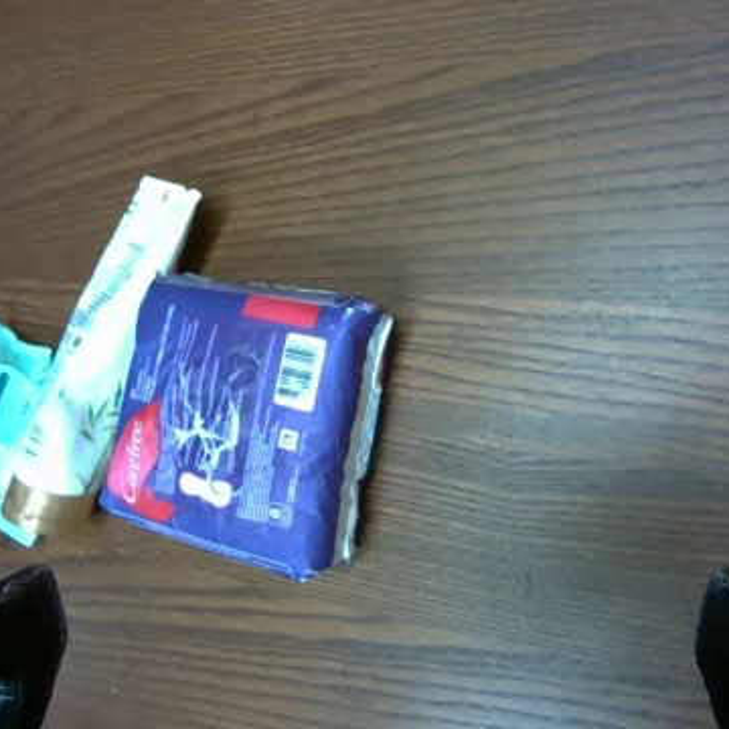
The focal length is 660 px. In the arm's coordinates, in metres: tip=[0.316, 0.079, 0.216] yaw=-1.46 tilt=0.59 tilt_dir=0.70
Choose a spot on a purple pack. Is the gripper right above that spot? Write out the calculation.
Purple pack: at (254, 377)
Spot straight below the gripper: (550, 462)
Offset right in the picture ≈ -0.125 m
Offset up in the picture ≈ 0.038 m
Picture right, in the arm's axes = (cos(yaw), sin(yaw)) = (cos(-1.46), sin(-1.46)) = (0.111, -0.994)
Picture up, in the arm's axes = (-sin(yaw), cos(yaw)) = (0.994, 0.111)
Move = offset right * picture right + offset up * picture up = -0.125 * (0.111, -0.994) + 0.038 * (0.994, 0.111) = (0.024, 0.128) m
Goal = tip + move = (0.316, 0.079) + (0.024, 0.128) = (0.340, 0.207) m
Length of the move = sqrt(0.024^2 + 0.128^2) = 0.130 m
Lined up (within 0.02 m)? 0.130 >= 0.02, so no
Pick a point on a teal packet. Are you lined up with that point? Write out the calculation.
Teal packet: at (3, 363)
Spot straight below the gripper: (550, 462)
Offset right in the picture ≈ -0.324 m
Offset up in the picture ≈ 0.049 m
Picture right, in the arm's axes = (cos(yaw), sin(yaw)) = (cos(-1.46), sin(-1.46)) = (0.111, -0.994)
Picture up, in the arm's axes = (-sin(yaw), cos(yaw)) = (0.994, 0.111)
Move = offset right * picture right + offset up * picture up = -0.324 * (0.111, -0.994) + 0.049 * (0.994, 0.111) = (0.013, 0.327) m
Goal = tip + move = (0.316, 0.079) + (0.013, 0.327) = (0.329, 0.406) m
Length of the move = sqrt(0.013^2 + 0.327^2) = 0.327 m
Lined up (within 0.02 m)? 0.327 >= 0.02, so no
